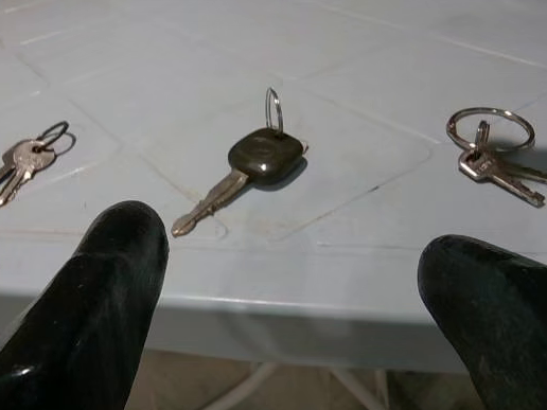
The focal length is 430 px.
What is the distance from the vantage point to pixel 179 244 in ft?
0.62

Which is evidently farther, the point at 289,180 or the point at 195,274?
the point at 289,180

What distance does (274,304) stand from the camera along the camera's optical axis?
162 mm

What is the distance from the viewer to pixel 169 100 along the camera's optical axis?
283 mm

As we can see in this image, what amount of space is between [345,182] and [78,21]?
343 mm

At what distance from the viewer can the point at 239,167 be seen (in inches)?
8.33

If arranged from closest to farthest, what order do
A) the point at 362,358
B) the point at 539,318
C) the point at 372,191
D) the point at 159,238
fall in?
the point at 539,318 < the point at 159,238 < the point at 362,358 < the point at 372,191

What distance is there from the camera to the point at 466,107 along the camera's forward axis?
0.25 metres

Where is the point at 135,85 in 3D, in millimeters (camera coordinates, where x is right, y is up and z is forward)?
(-97, 84, 302)

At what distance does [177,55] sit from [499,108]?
9.03 inches

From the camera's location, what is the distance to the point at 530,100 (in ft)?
0.81

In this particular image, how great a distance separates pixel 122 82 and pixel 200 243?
0.18m

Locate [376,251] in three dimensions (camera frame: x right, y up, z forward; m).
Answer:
(0.042, -0.019, 0.176)

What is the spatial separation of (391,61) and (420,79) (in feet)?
0.10

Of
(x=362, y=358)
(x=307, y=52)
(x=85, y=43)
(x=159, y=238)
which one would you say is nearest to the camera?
(x=159, y=238)

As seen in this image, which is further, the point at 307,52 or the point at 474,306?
the point at 307,52

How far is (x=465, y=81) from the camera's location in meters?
0.27

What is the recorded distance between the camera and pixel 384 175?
210 millimetres

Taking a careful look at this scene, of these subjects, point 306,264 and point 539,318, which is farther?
point 306,264

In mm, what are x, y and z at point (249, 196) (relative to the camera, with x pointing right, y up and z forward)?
(-12, 4, 207)

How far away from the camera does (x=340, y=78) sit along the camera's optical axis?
285mm

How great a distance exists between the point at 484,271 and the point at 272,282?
0.326 ft

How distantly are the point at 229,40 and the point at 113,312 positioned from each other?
315 millimetres
